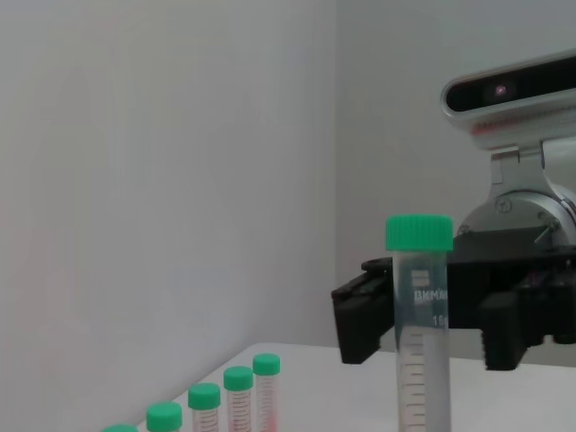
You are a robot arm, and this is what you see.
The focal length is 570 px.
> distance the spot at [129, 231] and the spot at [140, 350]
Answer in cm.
approx. 12.4 centimetres
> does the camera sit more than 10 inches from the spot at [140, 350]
yes
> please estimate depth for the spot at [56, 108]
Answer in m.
approx. 0.480 metres
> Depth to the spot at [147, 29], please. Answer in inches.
approx. 23.1 inches
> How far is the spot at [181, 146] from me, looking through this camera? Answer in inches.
approx. 25.5 inches
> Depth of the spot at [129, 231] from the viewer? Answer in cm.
approx. 56.8 centimetres
